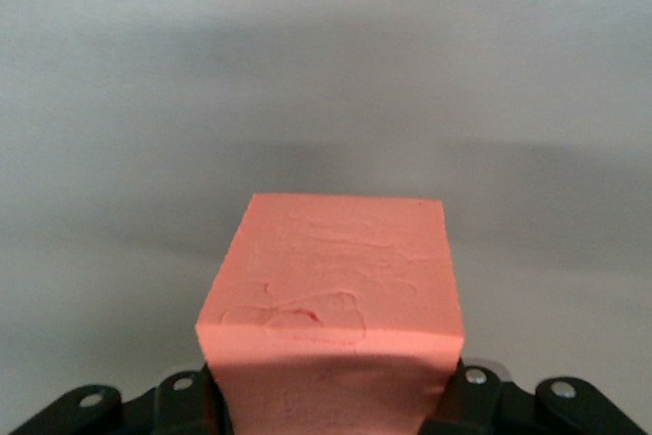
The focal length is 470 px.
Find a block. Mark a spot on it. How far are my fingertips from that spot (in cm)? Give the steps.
Where the fingertips would meet: pixel (341, 332), depth ≈ 16.4 cm
Block: pixel (329, 326), depth ≈ 11.3 cm
Ahead = object depth − fingertip depth = 11.3 − 16.4 = -5.1 cm
Right of the fingertips ≈ 0.1 cm
Down from the fingertips ≈ -2.0 cm
Distance = √(ahead² + right² + down²) = √((-5.1)² + 0.1² + (-2.0)²) = 5.5 cm
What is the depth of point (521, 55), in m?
0.236
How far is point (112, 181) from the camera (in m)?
0.291
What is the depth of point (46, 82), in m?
0.276
